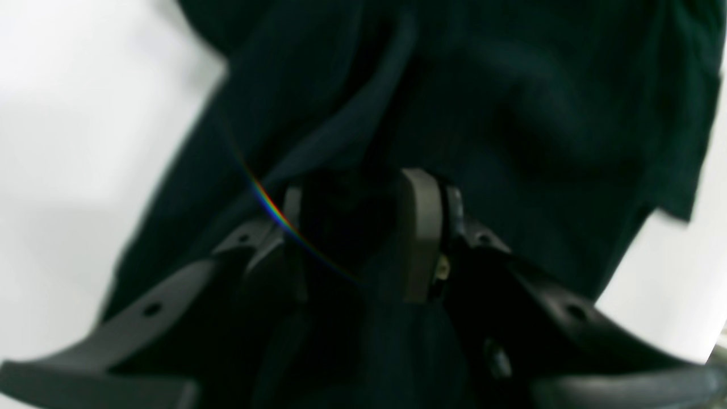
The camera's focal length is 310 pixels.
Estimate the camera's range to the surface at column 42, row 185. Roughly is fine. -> Roughly 4 in.
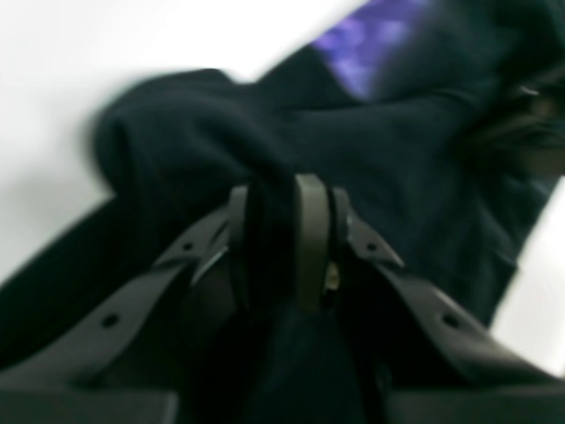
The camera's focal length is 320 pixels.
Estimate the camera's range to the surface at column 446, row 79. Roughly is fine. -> Roughly 7 in.
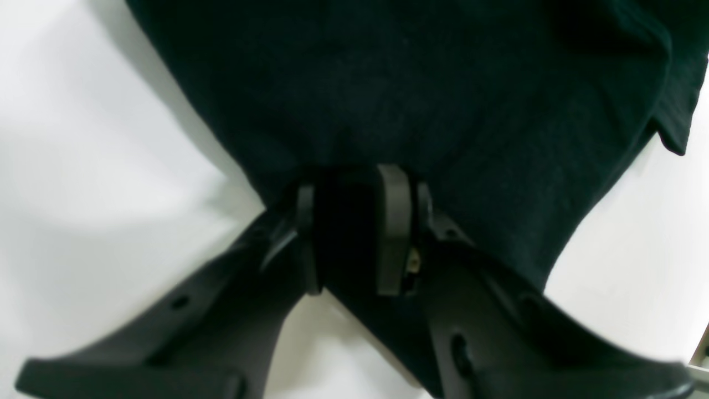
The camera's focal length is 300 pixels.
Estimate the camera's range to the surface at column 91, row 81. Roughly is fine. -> Roughly 4 in.
